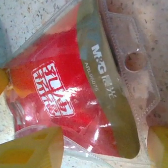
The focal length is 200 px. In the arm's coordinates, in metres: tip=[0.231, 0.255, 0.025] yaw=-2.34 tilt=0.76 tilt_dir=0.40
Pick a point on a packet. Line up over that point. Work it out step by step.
Packet: at (56, 76)
Where the gripper would land: (107, 135)
Gap right in the picture ≈ -0.041 m
Gap up in the picture ≈ 0.022 m
Picture right, in the arm's axes = (cos(yaw), sin(yaw)) = (cos(-2.34), sin(-2.34)) = (-0.696, -0.718)
Picture up, in the arm's axes = (-sin(yaw), cos(yaw)) = (0.718, -0.696)
Move = gap right · picture right + gap up · picture up = -0.041 · (-0.696, -0.718) + 0.022 · (0.718, -0.696) = (0.044, 0.014) m
New position = tip + move = (0.231, 0.255) + (0.044, 0.014) = (0.275, 0.269) m
Distance to move = √(0.044² + 0.014²) = 0.046 m
Lined up before the move (within 0.02 m)? 0.046 ≥ 0.02, so no
